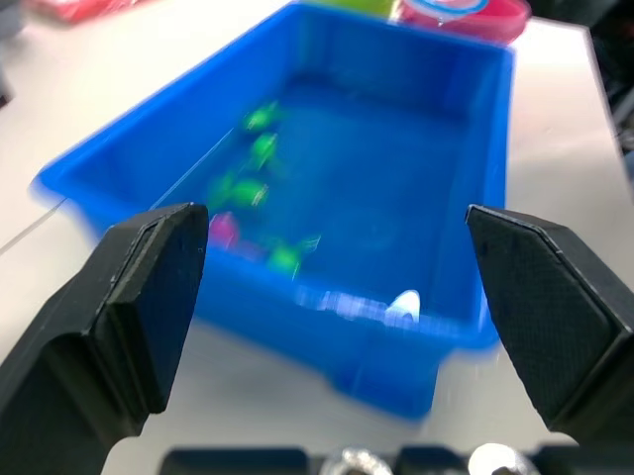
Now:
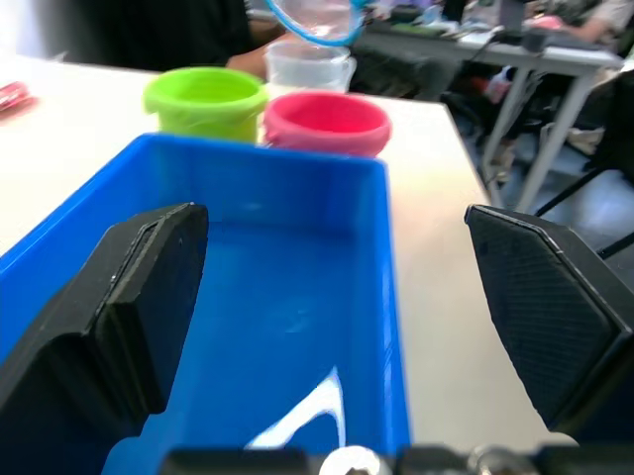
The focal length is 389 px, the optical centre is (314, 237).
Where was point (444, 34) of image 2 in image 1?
out of view
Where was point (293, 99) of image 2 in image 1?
out of view
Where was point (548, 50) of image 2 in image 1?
out of view
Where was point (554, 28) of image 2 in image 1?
out of view
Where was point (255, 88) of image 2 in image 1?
out of view
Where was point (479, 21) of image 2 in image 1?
out of view
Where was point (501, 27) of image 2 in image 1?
out of view
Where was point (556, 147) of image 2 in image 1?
out of view
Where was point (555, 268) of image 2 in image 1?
on the gripper
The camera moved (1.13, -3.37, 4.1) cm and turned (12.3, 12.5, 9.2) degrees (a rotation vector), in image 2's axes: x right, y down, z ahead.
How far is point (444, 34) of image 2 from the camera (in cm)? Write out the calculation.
Same point in image 1: out of view, so can't triangulate
Depth ≈ 106.0 cm
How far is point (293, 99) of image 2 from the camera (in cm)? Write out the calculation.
Same point in image 1: out of view, so can't triangulate
Depth ≈ 37.5 cm
